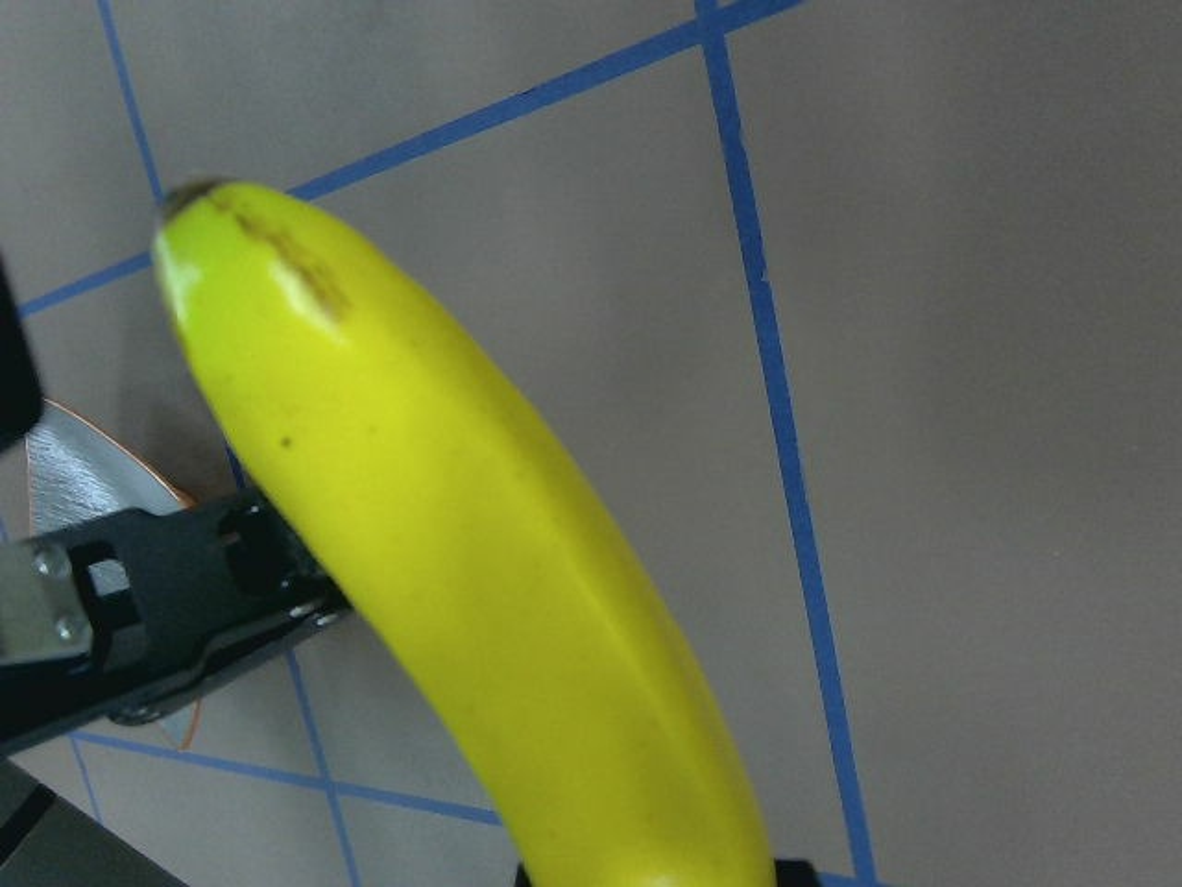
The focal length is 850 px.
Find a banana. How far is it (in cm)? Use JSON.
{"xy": [403, 457], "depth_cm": 10.9}
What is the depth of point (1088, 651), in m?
0.33
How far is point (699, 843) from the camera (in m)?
0.11
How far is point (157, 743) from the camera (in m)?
0.77
